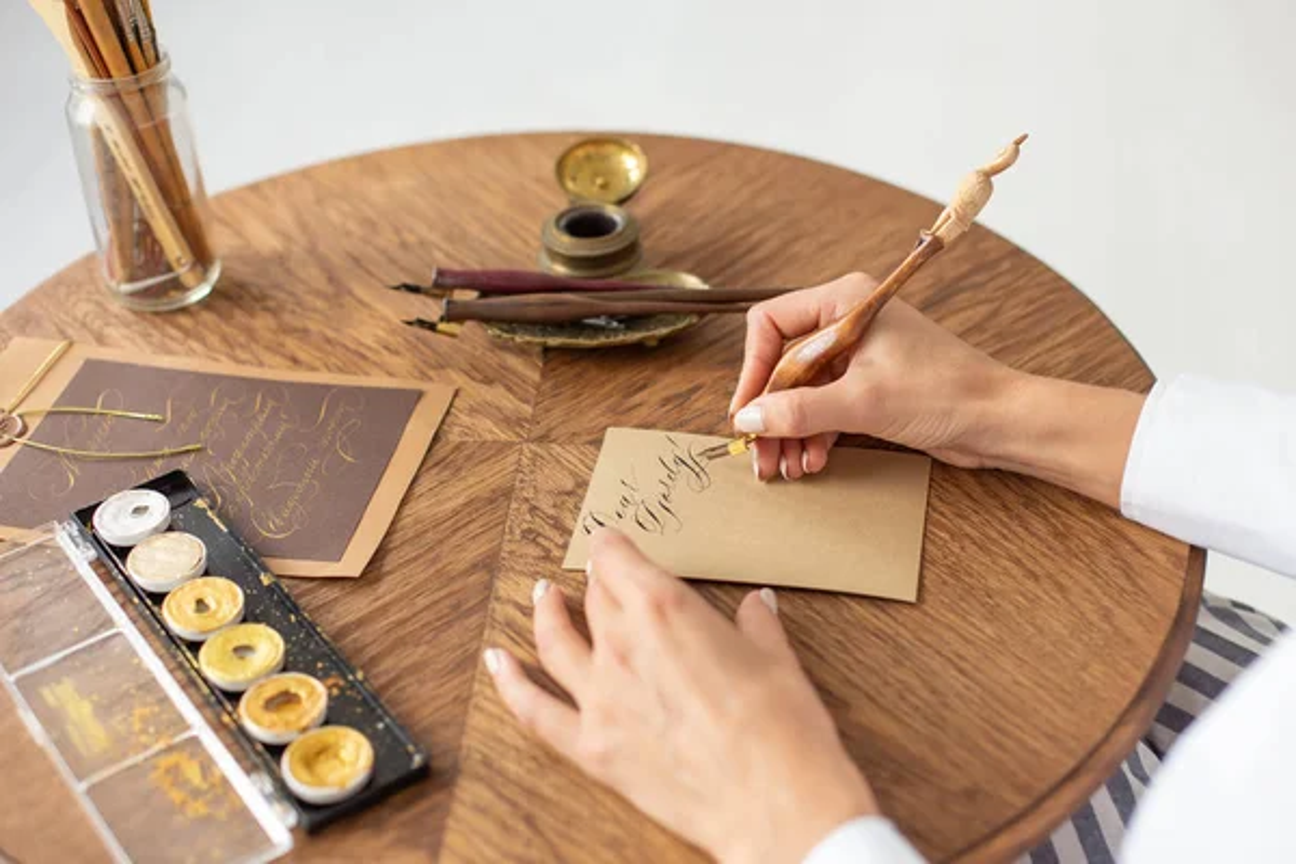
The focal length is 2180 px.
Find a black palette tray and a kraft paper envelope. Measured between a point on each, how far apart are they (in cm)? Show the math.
Black palette tray: pixel (299, 653), depth: about 91.2 cm
Kraft paper envelope: pixel (759, 515), depth: about 98.4 cm
Offset across the image: about 20.4 cm
Depth offset = 98.4 - 91.2 = 7.2 cm
Total distance = sqrt(offset across the image^2 + depth offset^2) = sqrt(20.4^2 + 7.2^2) = 21.6 cm
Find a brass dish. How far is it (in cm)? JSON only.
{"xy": [608, 333], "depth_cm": 107.9}
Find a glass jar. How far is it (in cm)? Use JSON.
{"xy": [143, 189], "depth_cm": 109.2}
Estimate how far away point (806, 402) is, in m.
0.987
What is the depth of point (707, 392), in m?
1.065
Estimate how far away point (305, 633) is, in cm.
92.2
